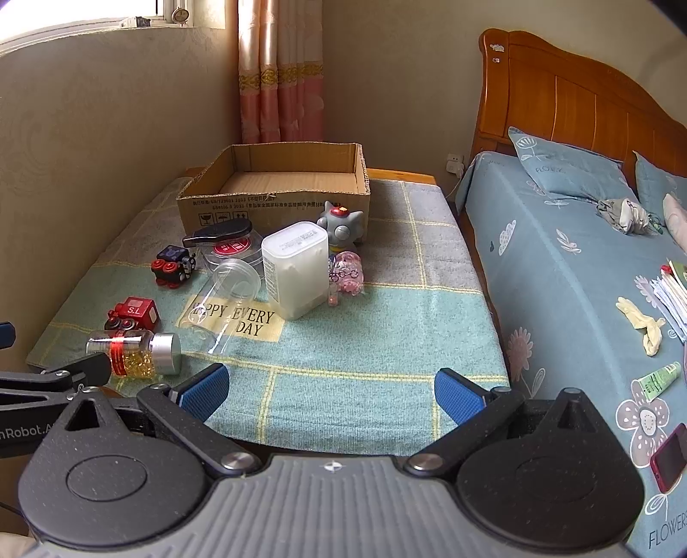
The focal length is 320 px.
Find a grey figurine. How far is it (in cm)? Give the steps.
Location: (342, 225)
Opposite edges: (332, 252), (345, 207)
Size in the image = √((345 - 332)² + (252 - 207)²) = 47 px
True size ≈ 5.8 cm
Depth = focal length · true size / size in the image = 320 · 5.8 / 47 = 39.5 cm
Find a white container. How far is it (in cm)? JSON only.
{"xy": [296, 253], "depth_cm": 29.0}
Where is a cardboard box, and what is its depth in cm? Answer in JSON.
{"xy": [239, 177], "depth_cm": 57.3}
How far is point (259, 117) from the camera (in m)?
0.832
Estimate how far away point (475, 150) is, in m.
1.258
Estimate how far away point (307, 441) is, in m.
0.238
